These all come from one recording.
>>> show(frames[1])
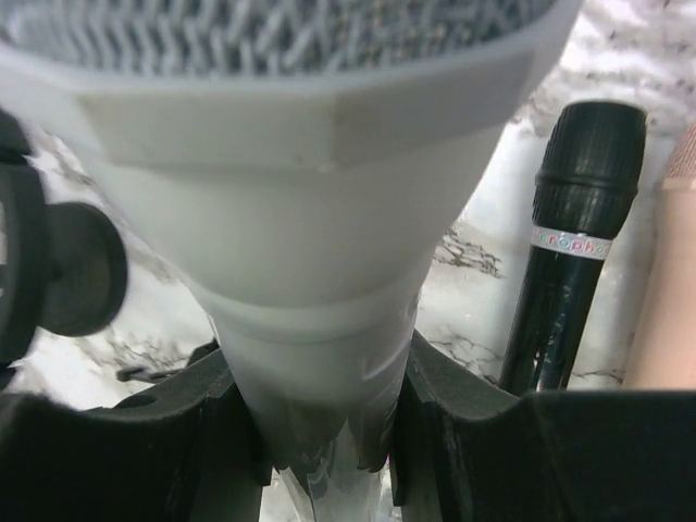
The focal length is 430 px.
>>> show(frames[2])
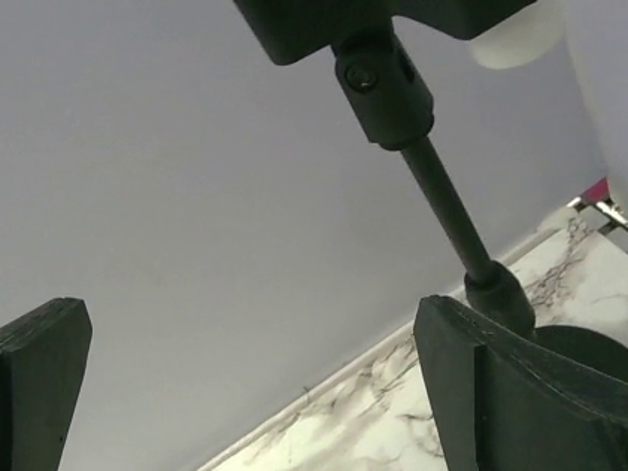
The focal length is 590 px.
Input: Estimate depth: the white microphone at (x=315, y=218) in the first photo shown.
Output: Measured from the camera, the white microphone at (x=315, y=218) in the first photo shown is 5.4 cm away.
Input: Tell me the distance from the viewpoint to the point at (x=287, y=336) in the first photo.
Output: The distance between the lens and the point at (x=287, y=336) in the first photo is 7.1 cm.
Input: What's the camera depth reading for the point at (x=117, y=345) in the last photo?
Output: The z-distance from the camera to the point at (x=117, y=345) in the last photo is 38.3 cm.
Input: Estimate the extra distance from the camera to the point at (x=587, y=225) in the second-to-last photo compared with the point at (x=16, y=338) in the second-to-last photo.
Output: Relative to the camera, the point at (x=587, y=225) in the second-to-last photo is deeper than the point at (x=16, y=338) in the second-to-last photo by 8.7 cm.
